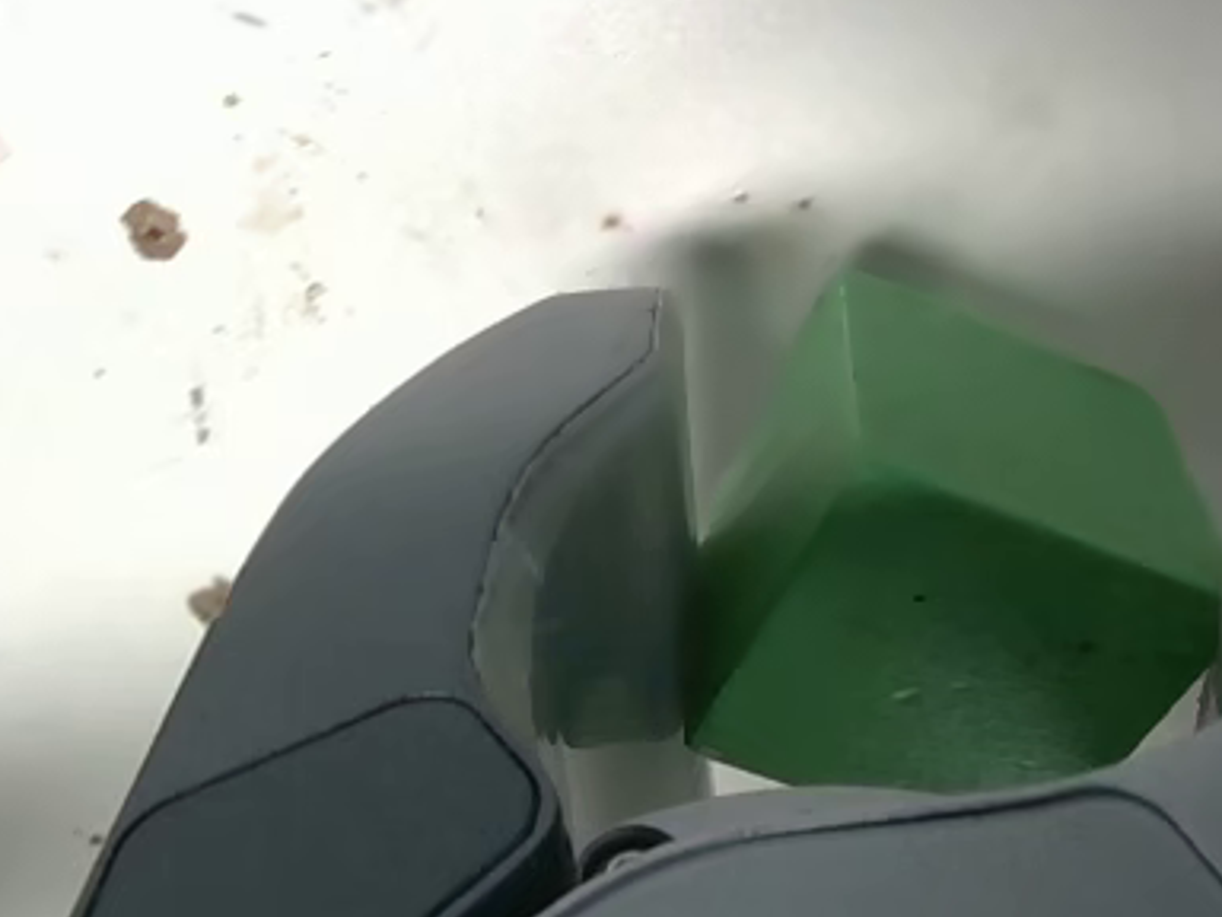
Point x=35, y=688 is 0 millimetres above the work surface.
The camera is 148 millimetres above the work surface.
